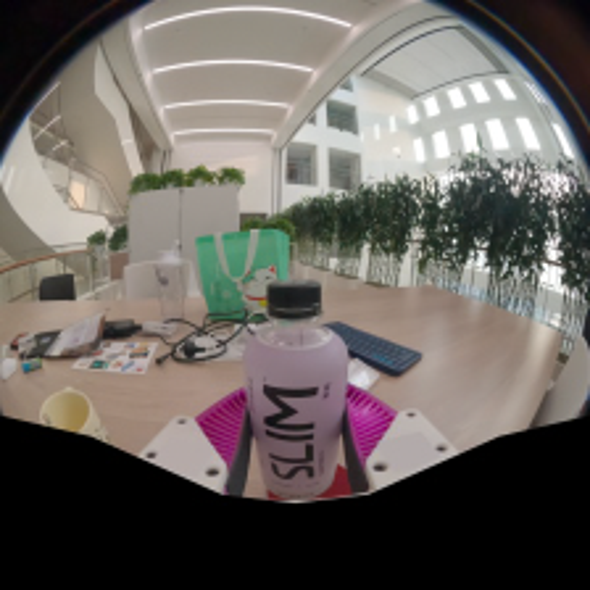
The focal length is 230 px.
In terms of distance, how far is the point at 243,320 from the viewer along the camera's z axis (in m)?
0.644

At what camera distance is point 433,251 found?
7.427 feet

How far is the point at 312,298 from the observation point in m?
0.100

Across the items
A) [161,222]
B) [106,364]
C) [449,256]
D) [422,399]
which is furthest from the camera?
[161,222]

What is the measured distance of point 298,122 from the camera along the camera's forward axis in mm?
5143

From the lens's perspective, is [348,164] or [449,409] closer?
[449,409]

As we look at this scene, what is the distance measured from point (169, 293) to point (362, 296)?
813 millimetres

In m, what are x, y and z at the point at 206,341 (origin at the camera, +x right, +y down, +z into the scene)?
(-0.206, 0.109, 0.494)

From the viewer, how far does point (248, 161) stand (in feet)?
21.675

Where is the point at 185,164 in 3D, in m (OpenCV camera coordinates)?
(-3.707, -4.321, 6.140)

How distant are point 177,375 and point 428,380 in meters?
0.460

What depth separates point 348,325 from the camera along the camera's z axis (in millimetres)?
662

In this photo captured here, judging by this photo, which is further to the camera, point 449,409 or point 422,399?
point 422,399

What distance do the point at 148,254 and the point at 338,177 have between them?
5.548 m

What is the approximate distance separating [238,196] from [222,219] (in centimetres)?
37.8

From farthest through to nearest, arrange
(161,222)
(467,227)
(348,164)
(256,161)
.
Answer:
(256,161), (348,164), (161,222), (467,227)

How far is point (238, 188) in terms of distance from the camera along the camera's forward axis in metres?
2.742

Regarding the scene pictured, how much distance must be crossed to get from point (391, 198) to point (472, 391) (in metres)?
2.863

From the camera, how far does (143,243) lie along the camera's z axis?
2.489 m

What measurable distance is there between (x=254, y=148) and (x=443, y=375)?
816.7 centimetres

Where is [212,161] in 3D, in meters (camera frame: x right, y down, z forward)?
(-2.774, -4.328, 6.289)

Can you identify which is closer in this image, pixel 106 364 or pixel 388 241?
pixel 106 364

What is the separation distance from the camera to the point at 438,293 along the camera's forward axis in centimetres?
116.0
